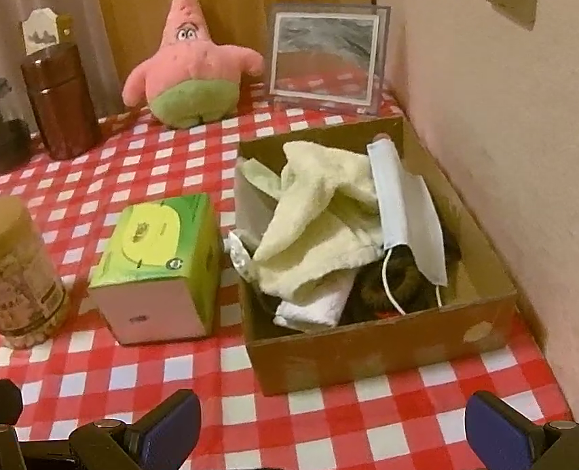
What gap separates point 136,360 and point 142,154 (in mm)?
423

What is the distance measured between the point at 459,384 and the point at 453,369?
0.015 m

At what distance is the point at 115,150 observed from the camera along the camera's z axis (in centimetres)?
80.8

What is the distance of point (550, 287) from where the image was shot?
0.364 m

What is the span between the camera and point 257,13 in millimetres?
851

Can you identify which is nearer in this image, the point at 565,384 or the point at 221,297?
the point at 565,384

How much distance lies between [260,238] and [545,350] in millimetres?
269

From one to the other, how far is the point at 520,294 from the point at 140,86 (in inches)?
25.89

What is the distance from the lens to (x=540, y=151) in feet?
1.158

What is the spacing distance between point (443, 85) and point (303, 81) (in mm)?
280

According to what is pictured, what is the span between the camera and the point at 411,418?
0.351 metres

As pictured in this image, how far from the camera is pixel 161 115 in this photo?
0.799 metres

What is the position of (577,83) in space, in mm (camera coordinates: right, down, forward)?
(184, -102, 282)

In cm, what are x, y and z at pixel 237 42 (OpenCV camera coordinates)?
(-9.9, -35.3, 88.3)

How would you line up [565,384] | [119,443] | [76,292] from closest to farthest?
[119,443], [565,384], [76,292]

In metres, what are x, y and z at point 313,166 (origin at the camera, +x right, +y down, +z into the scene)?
(0.021, -0.060, 0.447)

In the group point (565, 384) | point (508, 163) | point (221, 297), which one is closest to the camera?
point (565, 384)

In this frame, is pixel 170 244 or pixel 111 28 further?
pixel 111 28

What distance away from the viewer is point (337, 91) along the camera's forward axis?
2.509 ft

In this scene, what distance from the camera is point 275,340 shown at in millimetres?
353

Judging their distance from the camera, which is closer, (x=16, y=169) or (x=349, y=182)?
(x=349, y=182)

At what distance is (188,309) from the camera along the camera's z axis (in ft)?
1.389

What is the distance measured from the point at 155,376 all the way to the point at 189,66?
51.3 centimetres
